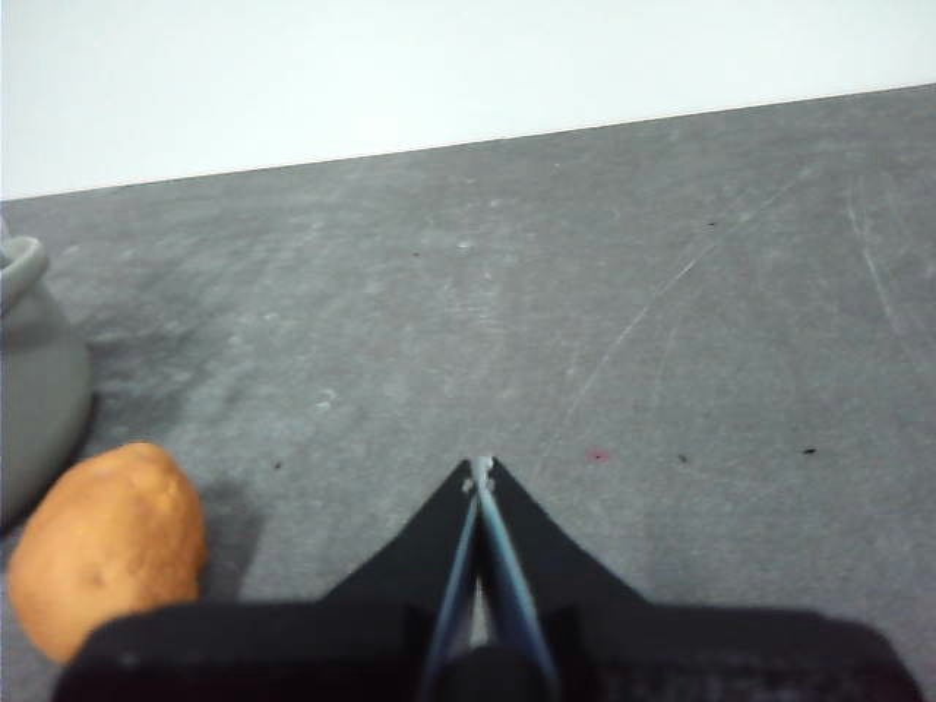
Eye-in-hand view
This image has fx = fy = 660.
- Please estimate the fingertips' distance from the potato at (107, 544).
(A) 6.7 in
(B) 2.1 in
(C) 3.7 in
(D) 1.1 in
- (A) 6.7 in
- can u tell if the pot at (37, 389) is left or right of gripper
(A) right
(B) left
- (B) left
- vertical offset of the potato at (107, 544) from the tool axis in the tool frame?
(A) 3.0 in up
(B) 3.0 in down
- (B) 3.0 in down
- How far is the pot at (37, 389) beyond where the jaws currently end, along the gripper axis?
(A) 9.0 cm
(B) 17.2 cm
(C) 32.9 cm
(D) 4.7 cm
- (B) 17.2 cm
